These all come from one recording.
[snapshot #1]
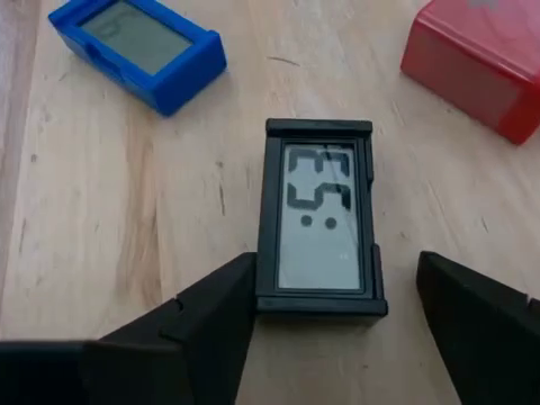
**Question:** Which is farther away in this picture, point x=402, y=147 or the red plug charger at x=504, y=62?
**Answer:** point x=402, y=147

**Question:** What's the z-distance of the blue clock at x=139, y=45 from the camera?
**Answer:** 13.3cm

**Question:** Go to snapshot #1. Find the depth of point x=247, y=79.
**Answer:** 14.1cm

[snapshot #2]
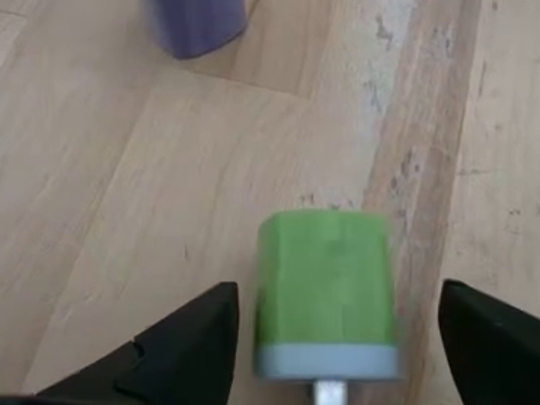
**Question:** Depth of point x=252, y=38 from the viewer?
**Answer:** 15.1cm

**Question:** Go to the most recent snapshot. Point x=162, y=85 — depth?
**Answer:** 14.5cm

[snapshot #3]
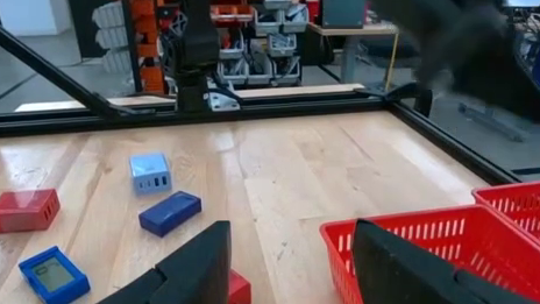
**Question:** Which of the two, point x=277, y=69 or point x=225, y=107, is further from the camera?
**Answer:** point x=277, y=69

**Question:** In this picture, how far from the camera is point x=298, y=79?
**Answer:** 238.9cm

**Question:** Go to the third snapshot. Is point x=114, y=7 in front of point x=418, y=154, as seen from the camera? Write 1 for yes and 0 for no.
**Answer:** 0

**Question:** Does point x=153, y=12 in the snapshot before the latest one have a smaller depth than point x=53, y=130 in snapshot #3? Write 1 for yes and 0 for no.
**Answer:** 1

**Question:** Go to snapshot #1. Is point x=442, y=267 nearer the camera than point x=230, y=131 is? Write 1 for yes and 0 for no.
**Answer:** 1

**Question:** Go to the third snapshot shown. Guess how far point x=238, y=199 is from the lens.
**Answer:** 44.5cm

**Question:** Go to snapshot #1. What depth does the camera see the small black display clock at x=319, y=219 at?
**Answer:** 9.8cm

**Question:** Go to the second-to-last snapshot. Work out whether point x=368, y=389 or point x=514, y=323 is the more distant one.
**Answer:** point x=368, y=389

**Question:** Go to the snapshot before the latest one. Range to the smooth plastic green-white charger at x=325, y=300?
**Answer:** 9.3cm

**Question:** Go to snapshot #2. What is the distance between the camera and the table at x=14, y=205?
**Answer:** 13.1cm

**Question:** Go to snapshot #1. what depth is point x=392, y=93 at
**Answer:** 13.6cm

